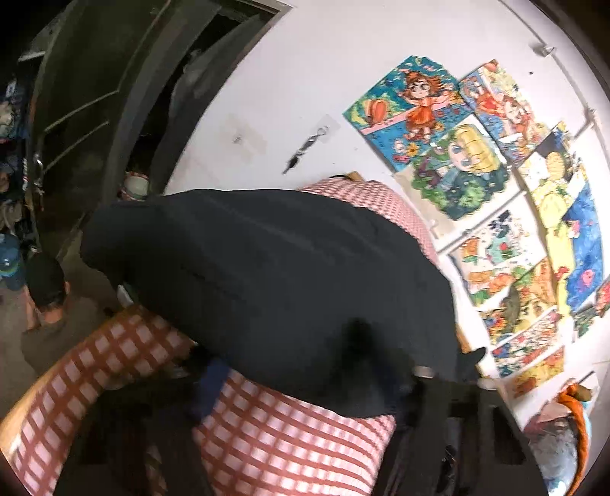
<question>Determine whether point (296, 128) is positioned farther from the camera than point (405, 94). Answer in JSON.</question>
<answer>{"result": true}</answer>
<question>Determine whether point (274, 65) is positioned farther from the camera than point (230, 118). Answer in JSON.</question>
<answer>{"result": false}</answer>
<question>Determine whether point (480, 287) is positioned farther from the camera than point (212, 149). Answer in JSON.</question>
<answer>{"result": false}</answer>
<question>Depth to point (280, 467), please. (in cm) No need to be exact. Answer in JSON.</question>
<answer>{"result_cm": 8}</answer>
<question>Find the real distance, not the image one, between point (296, 128) and point (280, 467). (in cm) No need to be exact. Answer in JSON.</question>
<answer>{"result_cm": 81}</answer>
<question>What distance separates point (274, 65) from point (230, 118) in cm? No need to be exact. Answer in JSON.</question>
<answer>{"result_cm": 27}</answer>
<question>Point (212, 149) to point (405, 94), how far in cm? No need to be exact. Answer in JSON.</question>
<answer>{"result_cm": 74}</answer>
